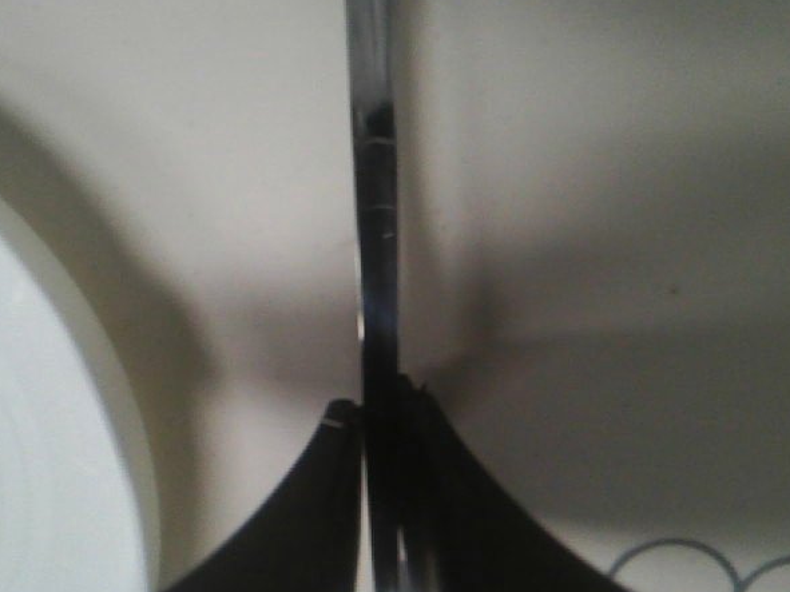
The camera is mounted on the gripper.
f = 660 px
| hand lateral shift for the round white plate near x=47, y=523 (centimetres; count right as positive) | -7.7 |
| TCP to the round white plate near x=47, y=523 along tool axis (centimetres) | 2.3 |
